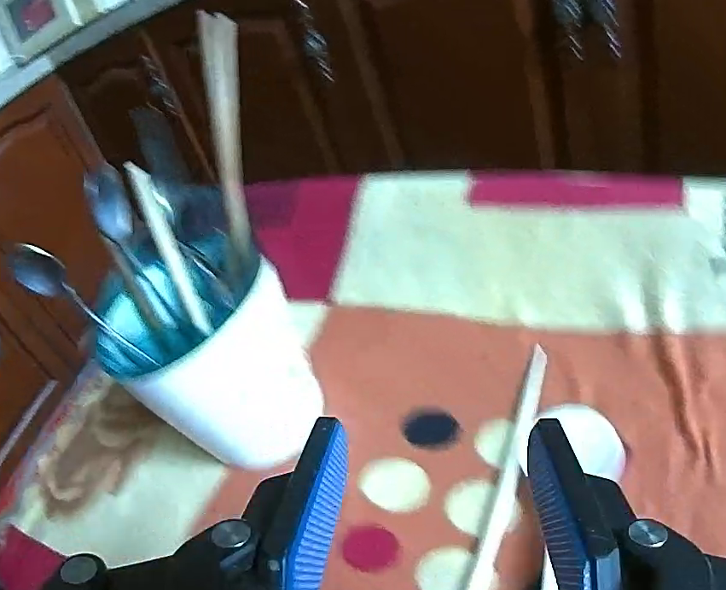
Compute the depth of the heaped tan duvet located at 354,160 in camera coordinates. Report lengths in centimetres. I can't answer that: there isn't a heaped tan duvet in the photo.
